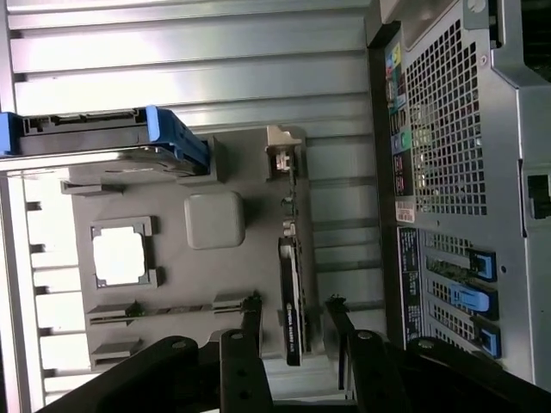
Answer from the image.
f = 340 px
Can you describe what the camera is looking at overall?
A black gripper reaches over a grey board with raised parts, set against a ribbed metal surface. A thin dark card stands near the gripper, and a part with blue ends is at the upper left. On the right is a metal case with a mesh panel, coloured labels and blue latches.
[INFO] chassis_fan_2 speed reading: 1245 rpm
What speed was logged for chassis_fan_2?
The logged speed for chassis_fan_2 was 1245 rpm.
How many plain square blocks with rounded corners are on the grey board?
There is one plain square block with rounded corners on the board.
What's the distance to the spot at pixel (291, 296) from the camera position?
~23.7cm
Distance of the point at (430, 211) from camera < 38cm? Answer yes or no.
Yes
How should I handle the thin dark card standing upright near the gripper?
Hold it gently by its edges and pull it straight without bending or twisting it.
